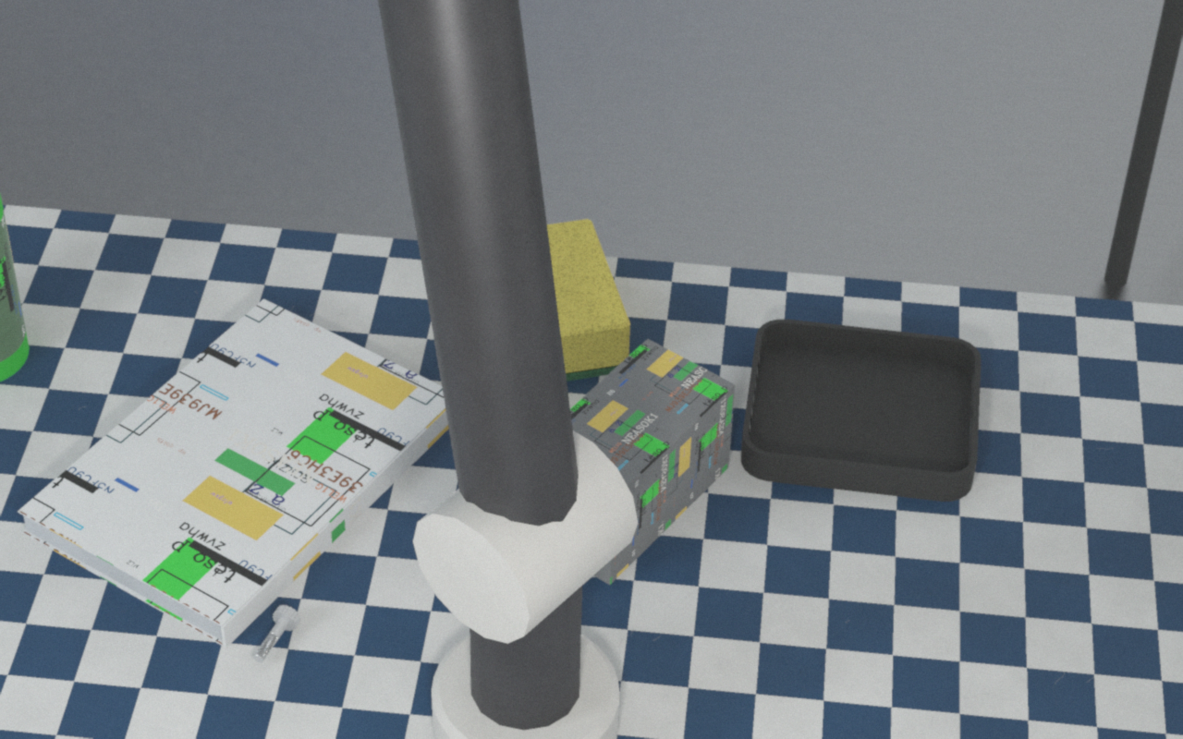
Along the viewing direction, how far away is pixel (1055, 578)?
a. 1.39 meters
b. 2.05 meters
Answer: a
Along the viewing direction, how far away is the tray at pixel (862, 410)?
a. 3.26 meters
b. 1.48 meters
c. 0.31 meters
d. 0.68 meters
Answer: b
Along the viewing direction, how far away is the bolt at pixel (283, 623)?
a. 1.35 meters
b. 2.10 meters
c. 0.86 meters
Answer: a
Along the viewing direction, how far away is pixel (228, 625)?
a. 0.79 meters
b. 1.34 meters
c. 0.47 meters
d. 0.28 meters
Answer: b
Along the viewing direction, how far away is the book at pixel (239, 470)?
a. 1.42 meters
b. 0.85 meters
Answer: a
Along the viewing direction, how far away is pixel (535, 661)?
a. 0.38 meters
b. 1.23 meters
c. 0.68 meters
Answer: b
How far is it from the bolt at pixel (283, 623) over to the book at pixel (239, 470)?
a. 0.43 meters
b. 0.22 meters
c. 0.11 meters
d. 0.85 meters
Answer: c
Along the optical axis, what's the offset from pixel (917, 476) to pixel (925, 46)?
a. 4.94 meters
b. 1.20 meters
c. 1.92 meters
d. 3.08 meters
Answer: c
